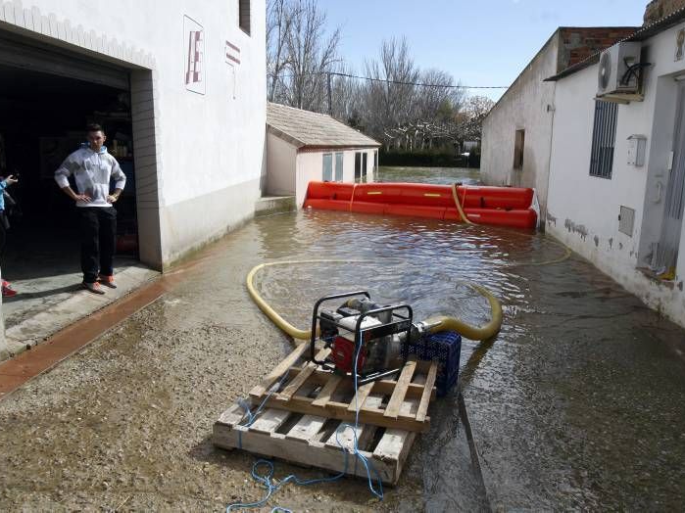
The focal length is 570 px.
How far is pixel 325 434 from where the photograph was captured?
382 cm

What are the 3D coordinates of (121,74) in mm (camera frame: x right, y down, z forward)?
(-3029, -2486, 7700)

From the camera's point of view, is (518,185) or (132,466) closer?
(132,466)

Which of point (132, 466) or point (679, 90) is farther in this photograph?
point (679, 90)

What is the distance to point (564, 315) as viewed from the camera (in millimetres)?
6808

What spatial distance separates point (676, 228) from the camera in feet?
22.6

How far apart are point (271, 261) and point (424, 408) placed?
5996mm

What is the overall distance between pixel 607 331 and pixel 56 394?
18.0ft

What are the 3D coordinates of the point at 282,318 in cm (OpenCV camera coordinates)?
(-69, 72, 651)

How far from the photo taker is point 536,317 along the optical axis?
6.72 m

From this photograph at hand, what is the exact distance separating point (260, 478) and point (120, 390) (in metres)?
1.77

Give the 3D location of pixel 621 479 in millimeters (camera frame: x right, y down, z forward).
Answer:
(1725, 1377, 3514)

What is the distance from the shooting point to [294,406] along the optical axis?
3.99 m

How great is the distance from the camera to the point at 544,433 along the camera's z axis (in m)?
4.06

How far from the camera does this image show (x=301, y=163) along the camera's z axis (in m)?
16.7

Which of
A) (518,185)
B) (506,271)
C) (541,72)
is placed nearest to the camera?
(506,271)

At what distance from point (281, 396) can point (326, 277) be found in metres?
4.51

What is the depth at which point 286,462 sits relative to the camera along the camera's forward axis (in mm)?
3645

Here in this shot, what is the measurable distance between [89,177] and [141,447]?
389 centimetres

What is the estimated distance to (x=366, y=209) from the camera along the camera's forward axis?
53.2 feet

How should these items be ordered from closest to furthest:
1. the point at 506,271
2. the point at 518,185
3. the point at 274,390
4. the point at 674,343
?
the point at 274,390
the point at 674,343
the point at 506,271
the point at 518,185

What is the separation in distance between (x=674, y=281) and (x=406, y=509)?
15.6 feet

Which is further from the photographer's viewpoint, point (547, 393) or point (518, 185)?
point (518, 185)
